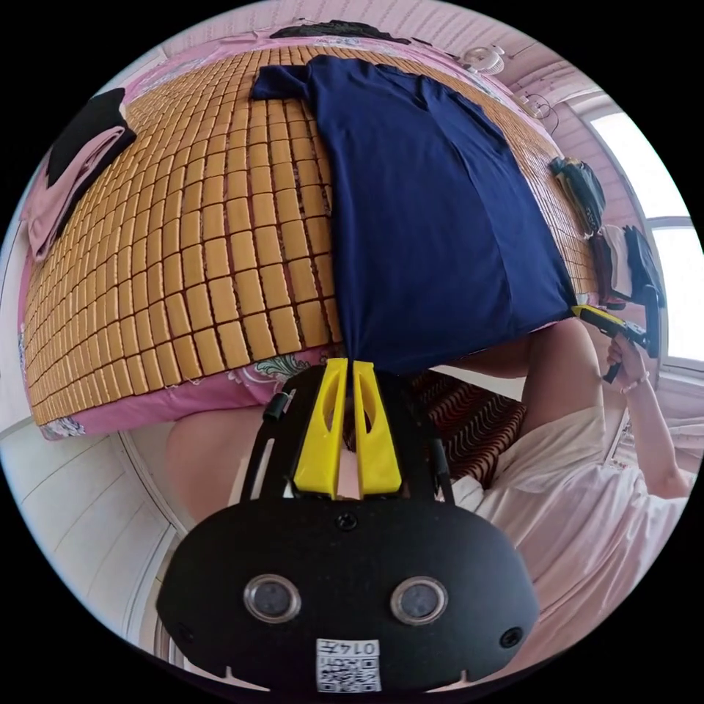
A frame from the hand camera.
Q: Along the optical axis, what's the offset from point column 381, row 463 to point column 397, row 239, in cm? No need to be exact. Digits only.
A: 14
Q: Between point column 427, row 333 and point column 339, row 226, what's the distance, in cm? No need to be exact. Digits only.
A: 16
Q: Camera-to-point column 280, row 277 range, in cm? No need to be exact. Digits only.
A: 19
